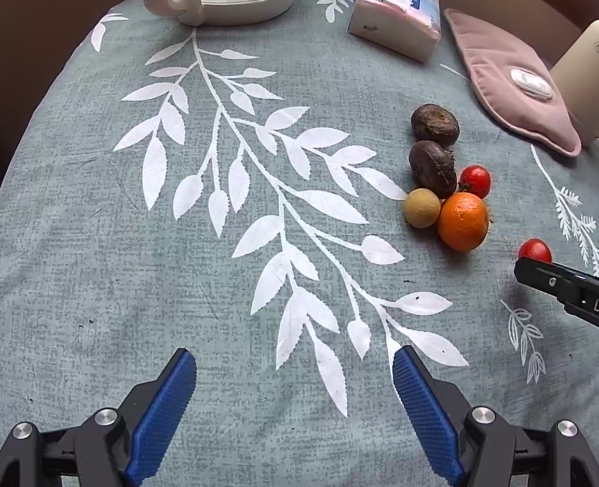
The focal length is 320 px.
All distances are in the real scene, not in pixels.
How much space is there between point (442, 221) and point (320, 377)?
0.12 meters

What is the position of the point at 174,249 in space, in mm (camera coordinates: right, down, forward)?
(-72, 3, 174)

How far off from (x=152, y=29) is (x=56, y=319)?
0.933 feet

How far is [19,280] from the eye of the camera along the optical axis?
0.15 metres

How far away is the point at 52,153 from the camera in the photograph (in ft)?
0.58

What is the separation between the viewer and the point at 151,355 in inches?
6.04

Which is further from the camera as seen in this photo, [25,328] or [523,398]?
[523,398]

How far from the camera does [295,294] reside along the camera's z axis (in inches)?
7.07

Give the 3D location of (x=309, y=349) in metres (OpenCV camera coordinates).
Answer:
(0.006, 0.058, 0.170)

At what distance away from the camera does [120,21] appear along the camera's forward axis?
0.25 m

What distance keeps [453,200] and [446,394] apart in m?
0.14

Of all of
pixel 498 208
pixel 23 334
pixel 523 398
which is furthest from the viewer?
pixel 498 208

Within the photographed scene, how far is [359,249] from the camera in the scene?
0.646 feet

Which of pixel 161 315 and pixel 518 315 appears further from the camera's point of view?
pixel 518 315

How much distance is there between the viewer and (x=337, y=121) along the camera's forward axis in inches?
9.07

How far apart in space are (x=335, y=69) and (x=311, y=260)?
177 millimetres

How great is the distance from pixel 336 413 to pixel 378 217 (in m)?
0.12

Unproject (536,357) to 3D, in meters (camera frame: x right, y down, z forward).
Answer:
(0.188, 0.085, 0.188)

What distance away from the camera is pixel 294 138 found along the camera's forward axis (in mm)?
217

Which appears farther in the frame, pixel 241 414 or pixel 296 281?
pixel 296 281

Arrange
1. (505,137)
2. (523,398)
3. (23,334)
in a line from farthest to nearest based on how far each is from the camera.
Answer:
(505,137) → (523,398) → (23,334)

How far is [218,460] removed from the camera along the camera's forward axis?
137 millimetres

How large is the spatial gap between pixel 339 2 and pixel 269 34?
12.5 centimetres
